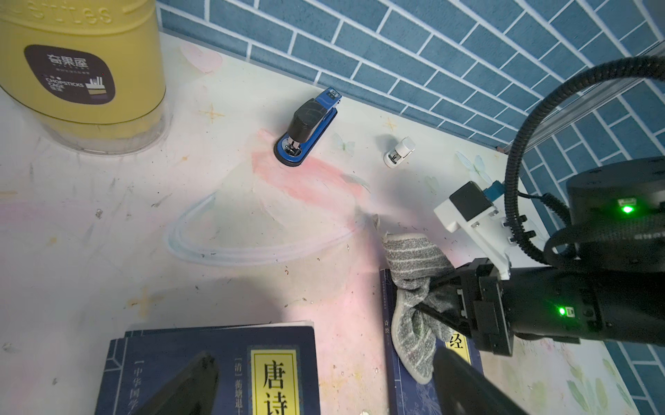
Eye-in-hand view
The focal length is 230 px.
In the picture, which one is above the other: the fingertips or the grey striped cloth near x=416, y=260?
the grey striped cloth near x=416, y=260
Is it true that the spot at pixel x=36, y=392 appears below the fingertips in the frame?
yes
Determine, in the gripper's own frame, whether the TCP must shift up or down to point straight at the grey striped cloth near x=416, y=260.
down
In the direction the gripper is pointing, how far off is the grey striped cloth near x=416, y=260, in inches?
5.9in
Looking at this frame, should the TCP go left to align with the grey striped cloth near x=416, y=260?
no
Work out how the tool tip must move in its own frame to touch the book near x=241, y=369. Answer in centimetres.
left by 5.3cm, then down by 5.7cm, then forward by 3.0cm
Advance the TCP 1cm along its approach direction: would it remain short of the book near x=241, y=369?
yes
